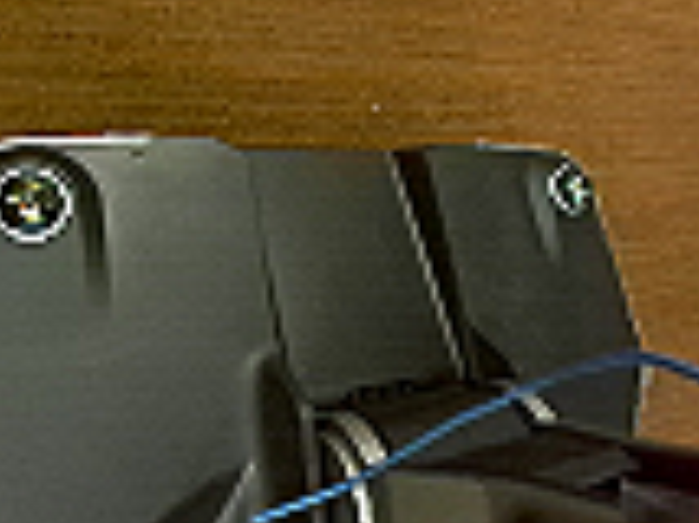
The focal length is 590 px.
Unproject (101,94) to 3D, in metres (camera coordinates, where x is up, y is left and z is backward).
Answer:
(0.195, 0.290, -0.680)

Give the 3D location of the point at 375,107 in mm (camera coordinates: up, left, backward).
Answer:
(199, -34, -762)

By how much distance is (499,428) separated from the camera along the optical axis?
0.440m

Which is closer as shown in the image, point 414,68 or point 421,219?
point 421,219

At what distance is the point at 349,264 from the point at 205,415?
20.0cm

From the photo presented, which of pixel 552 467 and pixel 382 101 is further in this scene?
pixel 382 101

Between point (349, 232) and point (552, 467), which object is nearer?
point (552, 467)

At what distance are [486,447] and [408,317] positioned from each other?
0.599 feet

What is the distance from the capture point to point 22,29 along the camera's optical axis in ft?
2.282

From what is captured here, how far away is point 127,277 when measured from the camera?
17.70 inches

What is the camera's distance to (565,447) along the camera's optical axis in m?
0.388

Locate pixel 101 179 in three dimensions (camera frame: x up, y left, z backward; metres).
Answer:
(0.064, 0.193, -0.457)

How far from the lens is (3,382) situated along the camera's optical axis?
0.402m

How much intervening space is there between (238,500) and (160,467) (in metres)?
0.061

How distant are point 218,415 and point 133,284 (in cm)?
11.8

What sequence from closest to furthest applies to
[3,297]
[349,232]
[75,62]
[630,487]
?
[630,487] < [3,297] < [349,232] < [75,62]

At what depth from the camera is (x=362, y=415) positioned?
16.85 inches

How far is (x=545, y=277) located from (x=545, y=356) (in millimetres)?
84

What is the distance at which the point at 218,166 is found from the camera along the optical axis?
1.653 ft

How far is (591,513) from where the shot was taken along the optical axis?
0.261m

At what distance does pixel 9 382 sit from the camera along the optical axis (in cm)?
40.4

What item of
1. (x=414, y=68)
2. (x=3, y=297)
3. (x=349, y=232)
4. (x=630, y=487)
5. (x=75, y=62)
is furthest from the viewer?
(x=414, y=68)

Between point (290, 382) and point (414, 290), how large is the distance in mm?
170
